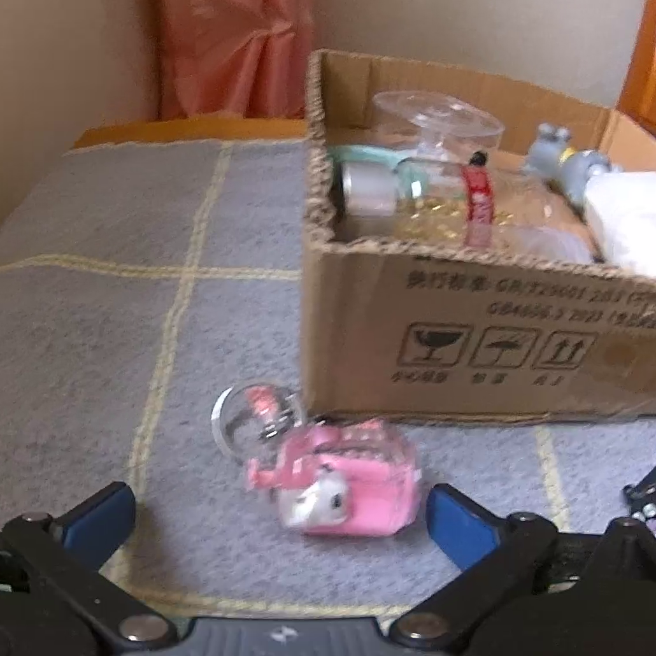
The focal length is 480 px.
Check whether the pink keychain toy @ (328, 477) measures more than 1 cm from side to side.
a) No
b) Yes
b) Yes
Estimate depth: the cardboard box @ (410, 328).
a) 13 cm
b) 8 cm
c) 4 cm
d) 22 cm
a) 13 cm
